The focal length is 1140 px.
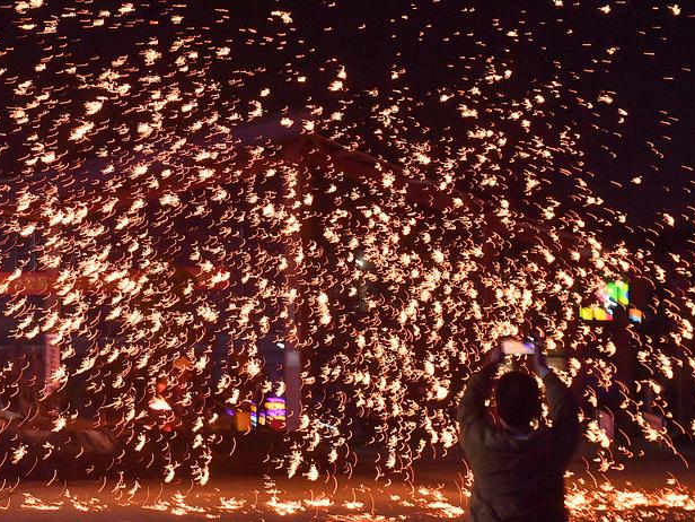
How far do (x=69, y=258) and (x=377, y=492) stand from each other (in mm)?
8172

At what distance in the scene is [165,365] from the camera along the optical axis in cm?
1504

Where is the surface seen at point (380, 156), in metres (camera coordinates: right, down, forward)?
(0.49, -1.55, 16.94)

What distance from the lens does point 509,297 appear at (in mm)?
21469

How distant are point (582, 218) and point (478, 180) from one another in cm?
648

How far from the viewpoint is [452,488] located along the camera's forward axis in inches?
560

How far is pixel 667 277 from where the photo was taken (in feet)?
92.6

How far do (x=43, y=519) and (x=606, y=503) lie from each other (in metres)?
6.29

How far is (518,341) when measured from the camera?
4.64 m

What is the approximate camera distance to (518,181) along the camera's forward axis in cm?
2394

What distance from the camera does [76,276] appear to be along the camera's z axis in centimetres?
1764

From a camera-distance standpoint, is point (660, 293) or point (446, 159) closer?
point (446, 159)

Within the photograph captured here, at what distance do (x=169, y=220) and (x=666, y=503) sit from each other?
9919 mm

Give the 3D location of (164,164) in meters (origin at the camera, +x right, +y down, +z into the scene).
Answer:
(-2.50, -1.32, 15.59)

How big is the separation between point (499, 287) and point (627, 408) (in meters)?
9.23

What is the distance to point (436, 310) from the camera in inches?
890

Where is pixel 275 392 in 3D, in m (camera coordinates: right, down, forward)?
(-1.25, 2.29, 19.89)

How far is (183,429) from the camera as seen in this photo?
14.1 metres

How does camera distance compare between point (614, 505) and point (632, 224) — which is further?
point (632, 224)

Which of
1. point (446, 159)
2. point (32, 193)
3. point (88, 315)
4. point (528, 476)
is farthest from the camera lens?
point (88, 315)

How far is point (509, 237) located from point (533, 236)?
0.65 meters

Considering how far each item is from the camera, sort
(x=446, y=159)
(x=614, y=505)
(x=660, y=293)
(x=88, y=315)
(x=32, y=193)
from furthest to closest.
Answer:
(x=660, y=293) > (x=88, y=315) > (x=446, y=159) > (x=32, y=193) > (x=614, y=505)

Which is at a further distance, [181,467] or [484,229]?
[484,229]
